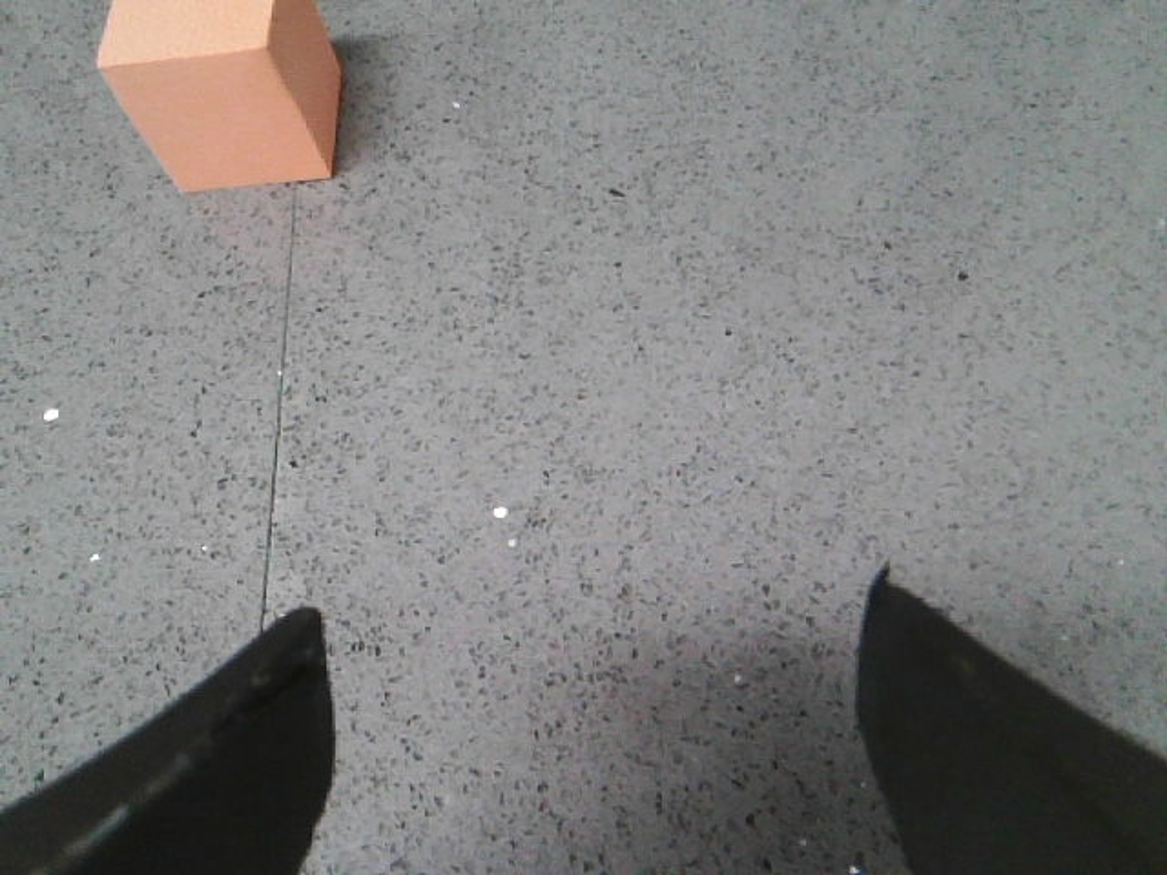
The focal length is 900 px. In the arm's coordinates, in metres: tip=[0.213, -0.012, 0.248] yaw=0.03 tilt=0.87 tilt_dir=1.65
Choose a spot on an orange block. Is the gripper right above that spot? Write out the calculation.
Orange block: pixel (228, 82)
Going straight down, the gripper lands at: (633, 799)
Error right in the image ~ -0.127 m
Error up in the image ~ 0.225 m
Image right, in the arm's axes = (cos(yaw), sin(yaw)) = (cos(0.03), sin(0.03)) = (1.000, 0.030)
Image up, in the arm's axes = (-sin(yaw), cos(yaw)) = (-0.030, 1.000)
Move = error right * image right + error up * image up = -0.127 * (1.000, 0.030) + 0.225 * (-0.030, 1.000) = (-0.134, 0.221) m
New position = tip + move = (0.213, -0.012) + (-0.134, 0.221) = (0.079, 0.209) m
Distance to move = sqrt((-0.134)**2 + 0.221**2) = 0.258 m
Lined up (within 0.02 m)? 0.258 >= 0.02, so no
